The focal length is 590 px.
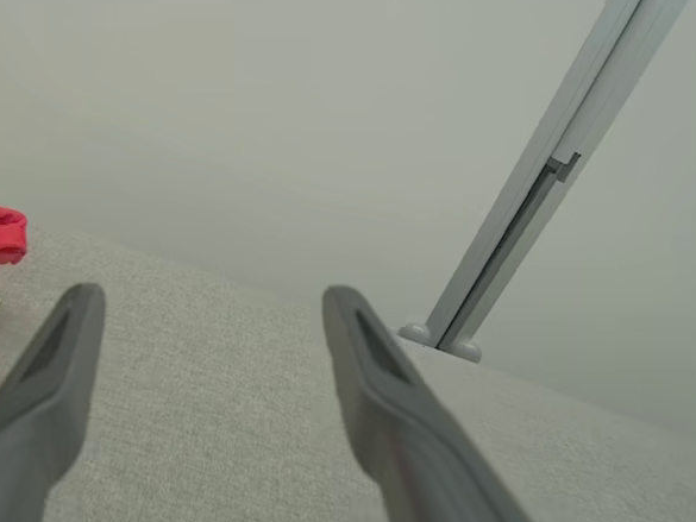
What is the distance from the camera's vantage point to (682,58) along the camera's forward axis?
0.657m

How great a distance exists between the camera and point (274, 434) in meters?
0.301

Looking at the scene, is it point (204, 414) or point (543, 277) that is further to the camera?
point (543, 277)

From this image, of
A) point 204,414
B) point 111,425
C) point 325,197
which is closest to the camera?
point 111,425

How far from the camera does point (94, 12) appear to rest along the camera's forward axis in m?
0.598

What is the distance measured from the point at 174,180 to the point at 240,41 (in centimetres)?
18.0

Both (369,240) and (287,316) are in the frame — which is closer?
(287,316)

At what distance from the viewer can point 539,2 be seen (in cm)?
62.7

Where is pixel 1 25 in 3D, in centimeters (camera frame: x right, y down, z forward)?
(-38.6, -26.8, 59.5)

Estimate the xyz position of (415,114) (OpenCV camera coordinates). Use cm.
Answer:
(7.2, -16.0, 66.5)

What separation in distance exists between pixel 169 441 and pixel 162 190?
47.5 centimetres

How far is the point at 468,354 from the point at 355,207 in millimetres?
249

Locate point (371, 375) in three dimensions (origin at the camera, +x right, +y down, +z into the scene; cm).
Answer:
(0.3, 1.6, 8.4)

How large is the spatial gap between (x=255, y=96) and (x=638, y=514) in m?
0.508

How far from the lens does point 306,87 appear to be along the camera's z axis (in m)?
0.645

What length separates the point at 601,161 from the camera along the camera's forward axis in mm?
700

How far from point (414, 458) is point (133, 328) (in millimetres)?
293

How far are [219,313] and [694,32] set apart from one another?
1.856 feet

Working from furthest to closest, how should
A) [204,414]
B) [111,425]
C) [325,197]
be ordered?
[325,197] → [204,414] → [111,425]

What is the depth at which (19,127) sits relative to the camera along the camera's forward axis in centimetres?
64.4

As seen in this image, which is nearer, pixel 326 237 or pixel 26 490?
pixel 26 490

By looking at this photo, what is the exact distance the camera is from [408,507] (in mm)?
70

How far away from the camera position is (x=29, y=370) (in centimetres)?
7.9
